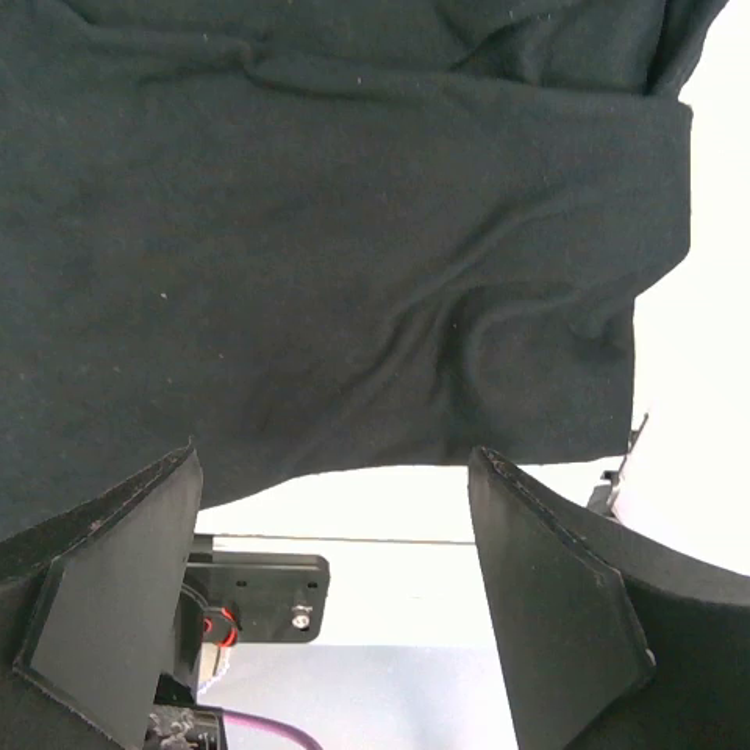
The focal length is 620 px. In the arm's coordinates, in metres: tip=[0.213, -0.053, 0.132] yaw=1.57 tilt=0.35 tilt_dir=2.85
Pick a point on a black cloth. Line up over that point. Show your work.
Black cloth: at (308, 235)
Going straight down, the gripper lands at: (308, 294)
Error right in the picture ≈ 0.001 m
Error up in the picture ≈ 0.023 m
Picture right, in the arm's axes = (cos(yaw), sin(yaw)) = (cos(1.57), sin(1.57)) = (0.001, 1.000)
Picture up, in the arm's axes = (-sin(yaw), cos(yaw)) = (-1.000, 0.001)
Move = error right × picture right + error up × picture up = 0.001 × (0.001, 1.000) + 0.023 × (-1.000, 0.001) = (-0.023, 0.001) m
New position = tip + move = (0.213, -0.053) + (-0.023, 0.001) = (0.190, -0.052) m
Distance to move = √((-0.023)² + 0.001²) = 0.023 m
Lined up to begin with (within 0.02 m)? 0.023 ≥ 0.02, so no
